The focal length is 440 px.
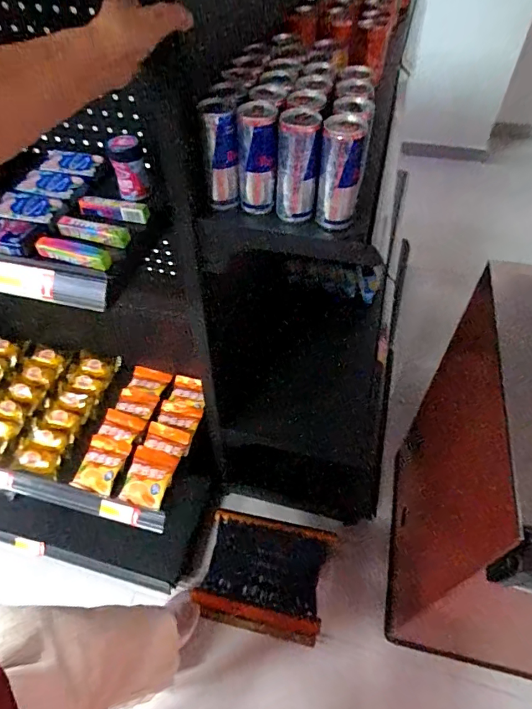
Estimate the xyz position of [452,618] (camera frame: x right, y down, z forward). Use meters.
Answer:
(0.467, 0.662, 1.113)

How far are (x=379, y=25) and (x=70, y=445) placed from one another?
1119 mm

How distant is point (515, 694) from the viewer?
1072 mm

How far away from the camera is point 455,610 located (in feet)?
3.641

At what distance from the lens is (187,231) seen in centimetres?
83.7

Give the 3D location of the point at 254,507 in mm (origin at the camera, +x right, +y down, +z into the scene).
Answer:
(-38, 485, 1405)

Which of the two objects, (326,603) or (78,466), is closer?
(78,466)

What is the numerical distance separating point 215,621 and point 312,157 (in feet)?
3.866

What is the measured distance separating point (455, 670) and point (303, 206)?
117.6 centimetres

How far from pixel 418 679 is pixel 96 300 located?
1167 mm

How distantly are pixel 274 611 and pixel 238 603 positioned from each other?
9.0 centimetres

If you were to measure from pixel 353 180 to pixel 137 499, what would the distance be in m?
0.796

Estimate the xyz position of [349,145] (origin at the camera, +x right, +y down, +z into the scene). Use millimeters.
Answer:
(100, -250, 532)

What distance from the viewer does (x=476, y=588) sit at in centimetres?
110.3

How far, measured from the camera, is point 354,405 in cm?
136.5

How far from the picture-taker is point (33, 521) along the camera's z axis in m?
1.288

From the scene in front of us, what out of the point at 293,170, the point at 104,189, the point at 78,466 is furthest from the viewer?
the point at 78,466

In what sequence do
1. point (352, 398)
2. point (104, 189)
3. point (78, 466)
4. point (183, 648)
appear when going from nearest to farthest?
1. point (104, 189)
2. point (78, 466)
3. point (183, 648)
4. point (352, 398)

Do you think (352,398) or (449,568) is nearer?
(449,568)

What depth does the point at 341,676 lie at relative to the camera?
3.635 feet

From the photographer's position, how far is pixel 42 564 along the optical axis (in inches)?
49.46

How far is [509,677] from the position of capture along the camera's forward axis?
109.2 cm
